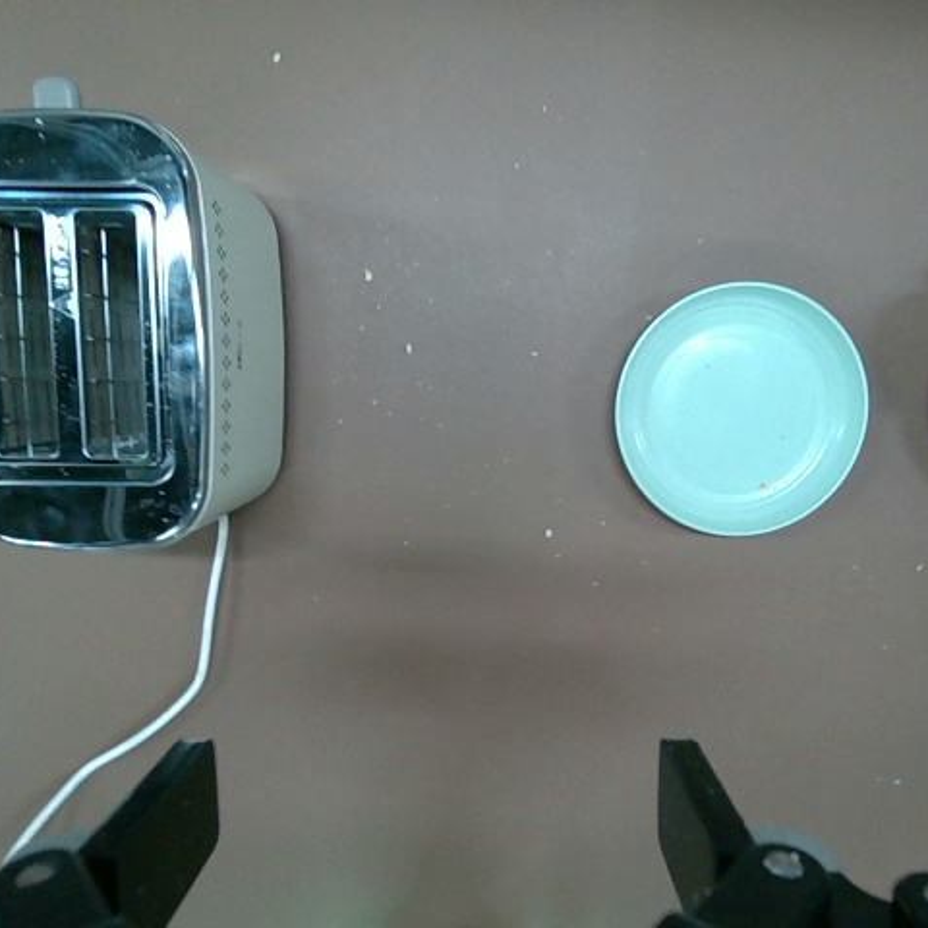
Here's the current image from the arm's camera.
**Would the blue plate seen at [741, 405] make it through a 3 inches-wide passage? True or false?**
false

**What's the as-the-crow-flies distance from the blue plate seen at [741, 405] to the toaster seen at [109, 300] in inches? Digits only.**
18.1

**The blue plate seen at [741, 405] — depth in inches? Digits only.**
23.6

